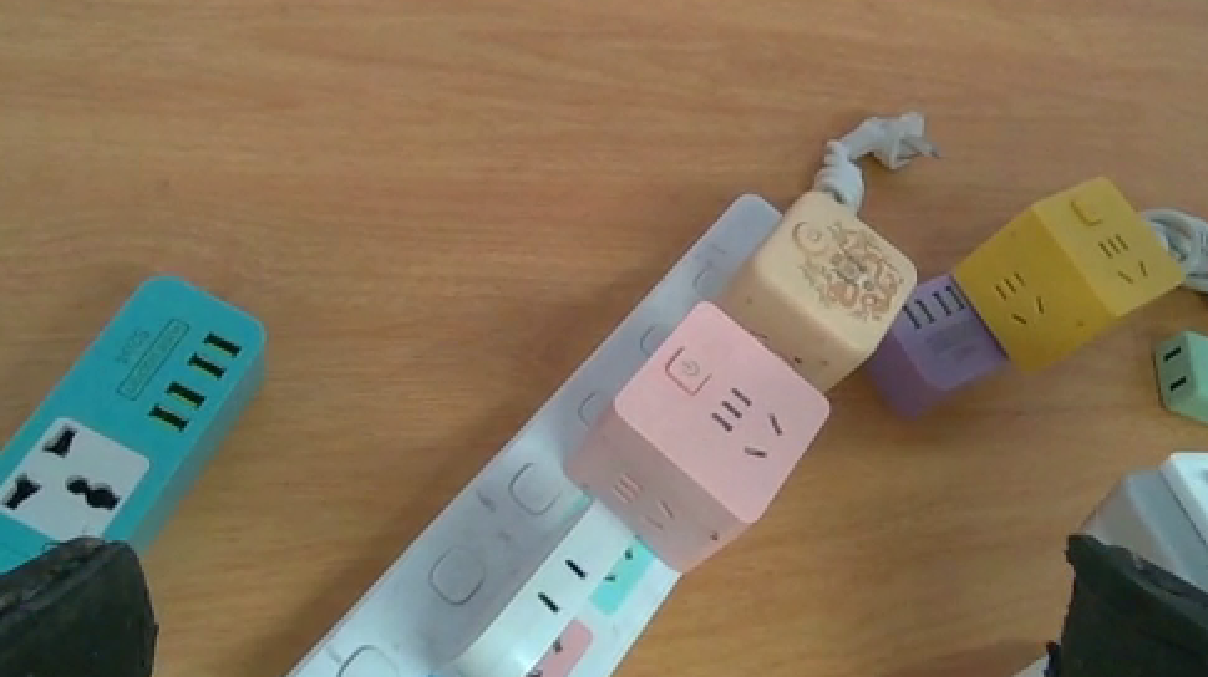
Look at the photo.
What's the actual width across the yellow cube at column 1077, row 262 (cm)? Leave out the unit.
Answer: 7.9
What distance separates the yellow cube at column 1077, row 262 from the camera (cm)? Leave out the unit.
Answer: 40.5
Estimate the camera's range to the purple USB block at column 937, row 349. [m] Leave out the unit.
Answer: 0.437
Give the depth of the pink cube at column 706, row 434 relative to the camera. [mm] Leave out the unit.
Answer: 311
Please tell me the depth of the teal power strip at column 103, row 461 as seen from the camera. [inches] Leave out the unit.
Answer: 12.1
